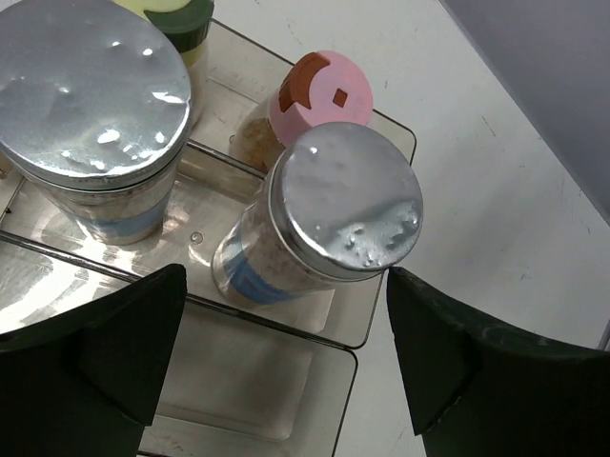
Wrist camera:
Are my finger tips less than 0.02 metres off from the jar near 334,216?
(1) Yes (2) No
2
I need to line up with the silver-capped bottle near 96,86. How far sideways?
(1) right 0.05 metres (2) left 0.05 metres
2
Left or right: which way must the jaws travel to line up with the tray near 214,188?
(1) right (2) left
2
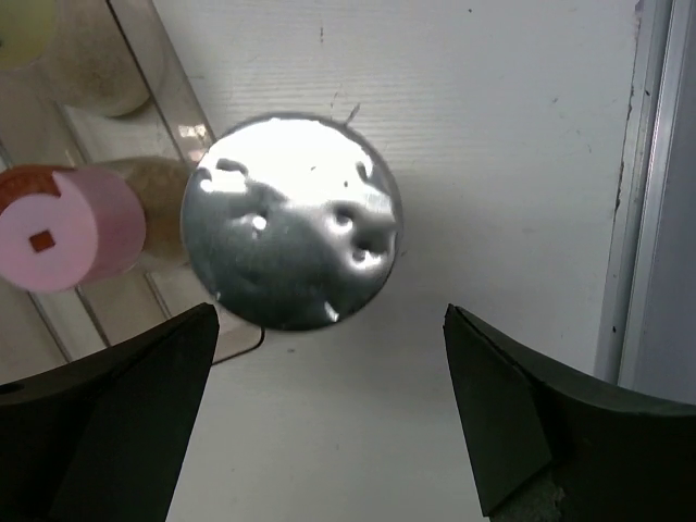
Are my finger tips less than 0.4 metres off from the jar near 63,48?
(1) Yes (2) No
1
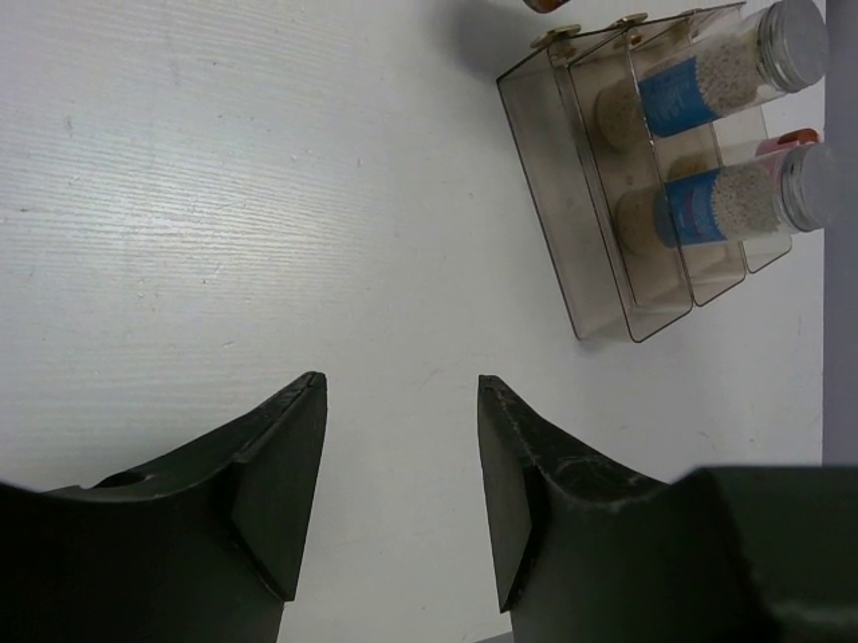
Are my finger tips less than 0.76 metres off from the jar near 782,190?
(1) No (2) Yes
2
